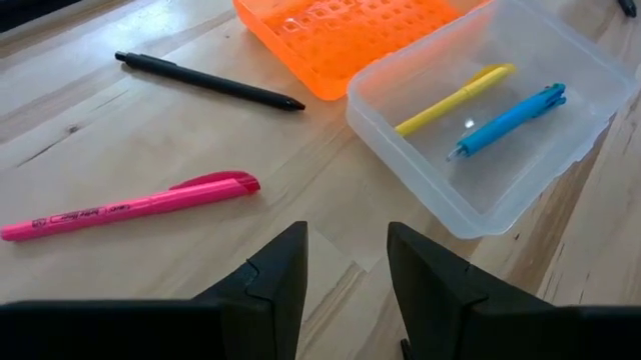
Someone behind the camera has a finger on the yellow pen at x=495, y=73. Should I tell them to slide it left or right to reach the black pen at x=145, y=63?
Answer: Left.
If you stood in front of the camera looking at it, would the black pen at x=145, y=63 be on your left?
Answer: No.
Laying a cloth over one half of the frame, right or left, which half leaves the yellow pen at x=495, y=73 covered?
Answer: Right.
